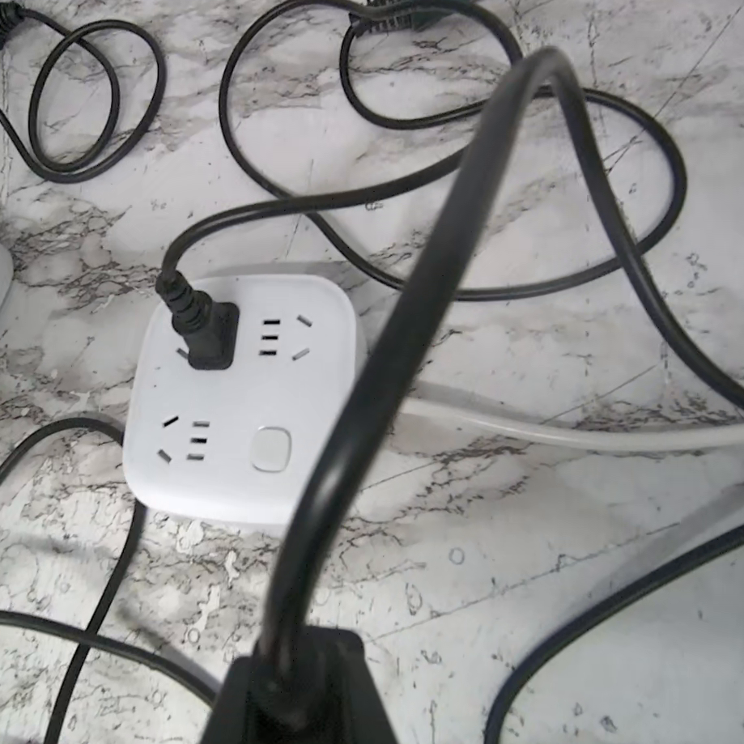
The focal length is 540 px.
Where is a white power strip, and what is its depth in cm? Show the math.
Location: (230, 431)
Endpoints: (219, 522), (264, 274)
Span in the image = sqrt((264 - 219)^2 + (522 - 274)^2) = 252 px
Actual span: about 9.9 cm
Depth = focal length * actual span / span in the image = 540 * 9.9 / 252 = 21.2 cm
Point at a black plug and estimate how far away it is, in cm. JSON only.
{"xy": [203, 320], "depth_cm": 21.0}
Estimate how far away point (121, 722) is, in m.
0.228
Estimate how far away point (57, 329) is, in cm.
30.4
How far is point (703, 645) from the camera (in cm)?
17.8
